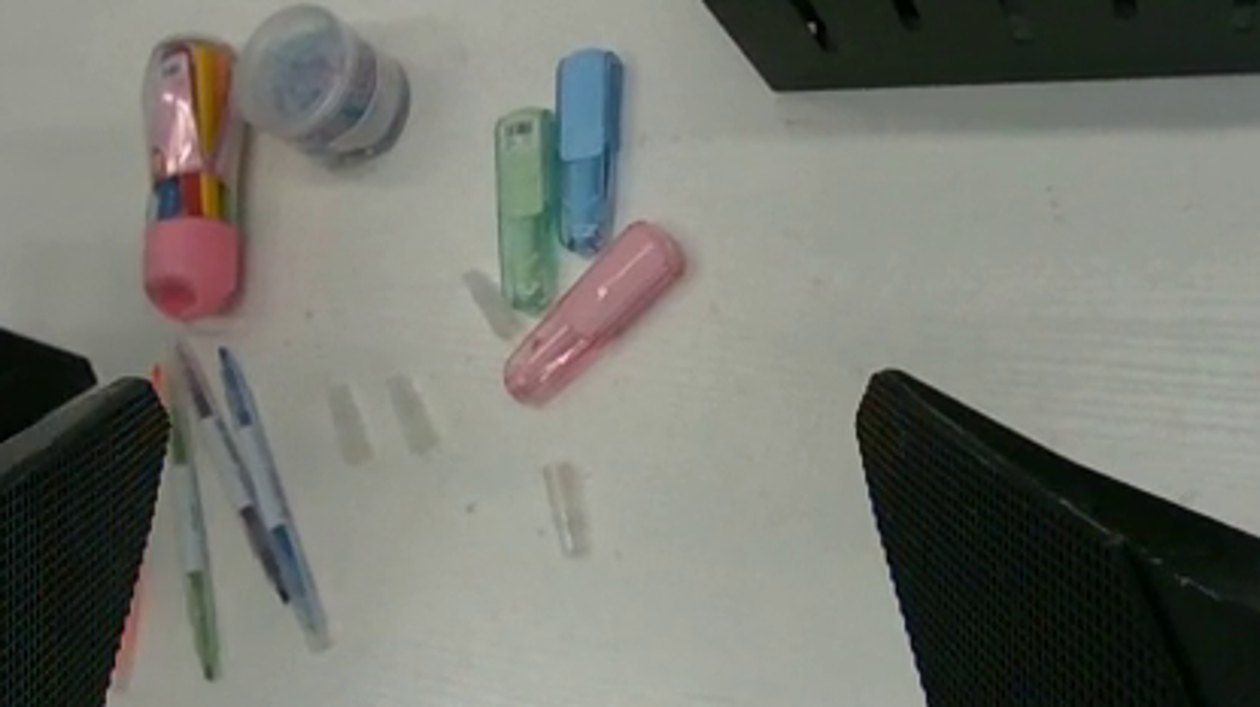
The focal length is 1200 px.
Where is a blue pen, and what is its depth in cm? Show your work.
Location: (590, 77)
Opposite edges: (589, 50), (589, 253)
Size in the image = 253 - 50 = 203 px
Actual size ≈ 8.4 cm
Depth = focal length · actual size / size in the image = 1200 · 8.4 / 203 = 49.7 cm
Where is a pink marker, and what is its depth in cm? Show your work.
Location: (642, 262)
Opposite edges: (512, 393), (669, 237)
Size in the image = √((669 - 512)² + (393 - 237)²) = 221 px
Actual size ≈ 8.6 cm
Depth = focal length · actual size / size in the image = 1200 · 8.6 / 221 = 46.7 cm
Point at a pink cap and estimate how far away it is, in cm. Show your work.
Location: (189, 262)
Opposite edges: (191, 219), (191, 317)
Size in the image = 317 - 219 = 98 px
Actual size ≈ 4.4 cm
Depth = focal length · actual size / size in the image = 1200 · 4.4 / 98 = 53.9 cm
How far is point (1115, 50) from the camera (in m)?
0.38
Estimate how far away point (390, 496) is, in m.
0.49
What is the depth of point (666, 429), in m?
0.44
